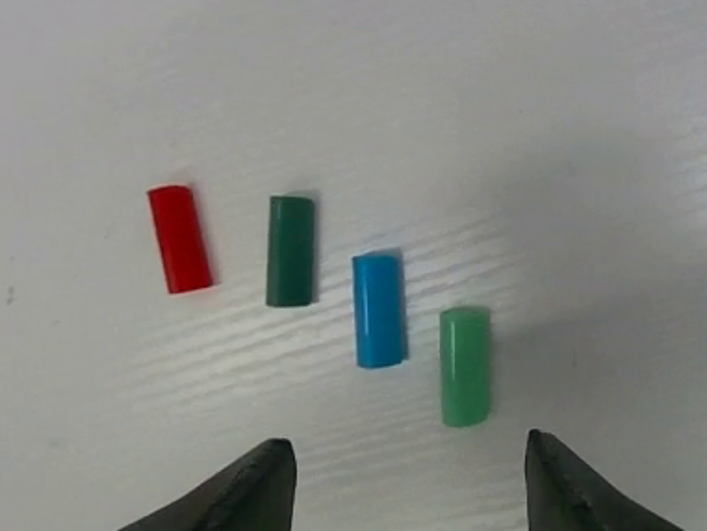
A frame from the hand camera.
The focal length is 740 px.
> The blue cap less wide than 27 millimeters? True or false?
True.
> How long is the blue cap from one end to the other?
30 millimeters.
